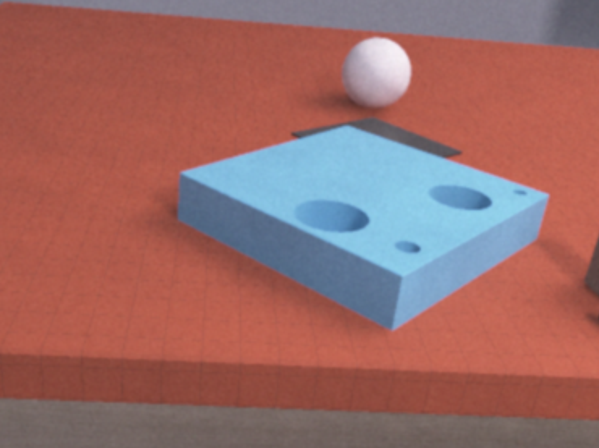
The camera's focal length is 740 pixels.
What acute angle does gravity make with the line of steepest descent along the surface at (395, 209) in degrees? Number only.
90
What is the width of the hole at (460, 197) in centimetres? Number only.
4.0
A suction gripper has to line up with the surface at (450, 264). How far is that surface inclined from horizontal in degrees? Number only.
90
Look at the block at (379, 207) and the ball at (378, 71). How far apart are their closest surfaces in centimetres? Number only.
14.9
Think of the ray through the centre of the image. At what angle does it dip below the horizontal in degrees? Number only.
25
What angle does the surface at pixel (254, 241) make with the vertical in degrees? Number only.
0
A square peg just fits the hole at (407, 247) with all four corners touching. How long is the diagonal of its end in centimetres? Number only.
1.5
